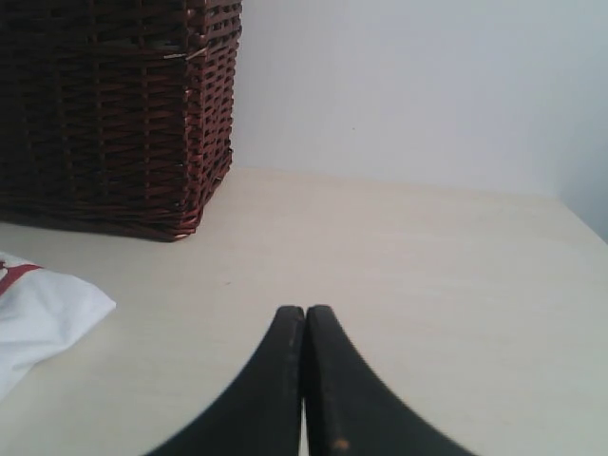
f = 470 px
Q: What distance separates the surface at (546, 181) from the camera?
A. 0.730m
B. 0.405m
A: A. 0.730m
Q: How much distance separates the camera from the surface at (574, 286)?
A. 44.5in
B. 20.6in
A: B. 20.6in
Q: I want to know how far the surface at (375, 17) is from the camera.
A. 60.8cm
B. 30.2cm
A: A. 60.8cm
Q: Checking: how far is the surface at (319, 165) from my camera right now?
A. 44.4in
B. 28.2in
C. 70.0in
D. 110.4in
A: B. 28.2in
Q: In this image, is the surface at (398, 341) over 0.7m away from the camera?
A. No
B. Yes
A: A. No
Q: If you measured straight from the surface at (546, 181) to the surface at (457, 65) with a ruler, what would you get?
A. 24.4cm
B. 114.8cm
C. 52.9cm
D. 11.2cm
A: A. 24.4cm
